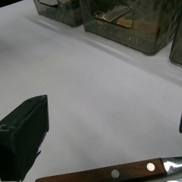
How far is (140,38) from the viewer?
0.22 m

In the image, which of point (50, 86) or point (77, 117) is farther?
point (50, 86)

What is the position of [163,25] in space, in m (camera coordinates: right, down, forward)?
(0.093, -0.084, 0.208)

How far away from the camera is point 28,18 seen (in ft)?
1.31

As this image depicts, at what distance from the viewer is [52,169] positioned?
0.14 metres

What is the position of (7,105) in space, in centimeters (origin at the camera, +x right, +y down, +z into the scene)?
(-10.0, 1.8, 20.1)

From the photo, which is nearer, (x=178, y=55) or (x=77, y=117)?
(x=77, y=117)

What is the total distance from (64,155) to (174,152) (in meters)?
0.09

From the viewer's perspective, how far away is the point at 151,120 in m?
0.16

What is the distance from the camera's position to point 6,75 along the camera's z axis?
24.6cm

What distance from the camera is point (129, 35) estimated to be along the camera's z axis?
9.23 inches

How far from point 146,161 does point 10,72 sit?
222mm

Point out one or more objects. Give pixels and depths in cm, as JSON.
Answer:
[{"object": "knife", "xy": [119, 171], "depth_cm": 12.1}]

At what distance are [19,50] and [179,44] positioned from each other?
0.25 metres

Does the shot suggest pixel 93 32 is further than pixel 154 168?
Yes

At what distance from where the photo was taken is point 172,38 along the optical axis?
24.3cm

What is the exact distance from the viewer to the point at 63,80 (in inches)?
8.60

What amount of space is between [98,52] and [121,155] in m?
0.16
